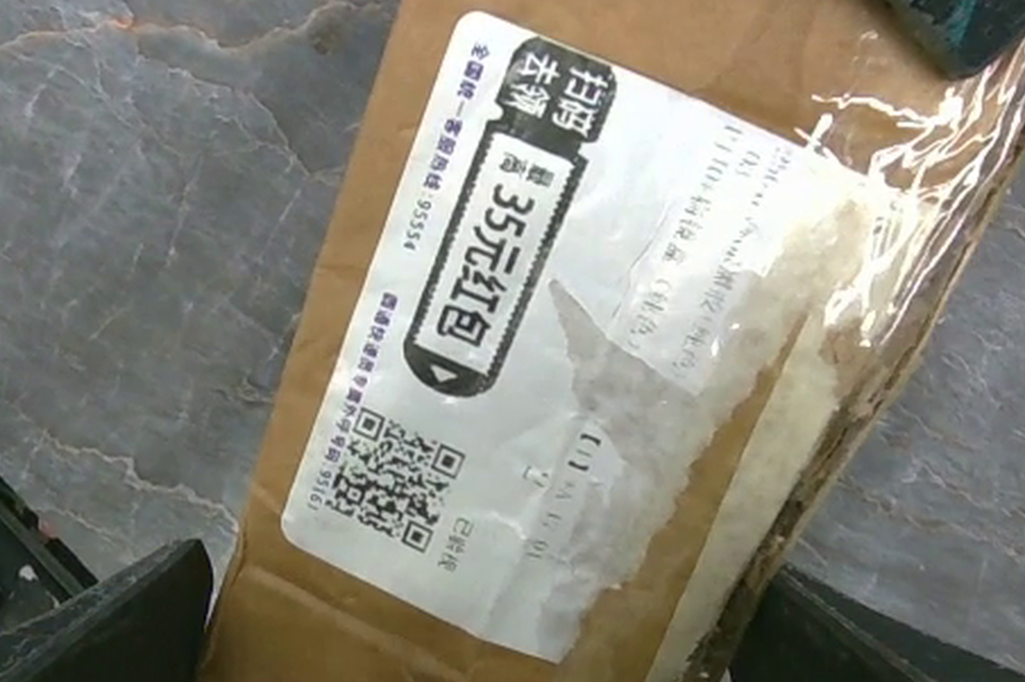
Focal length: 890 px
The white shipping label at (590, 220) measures 5.0 cm across.
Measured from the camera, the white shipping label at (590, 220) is 11.4 cm away.
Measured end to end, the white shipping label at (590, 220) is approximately 7.6 cm.
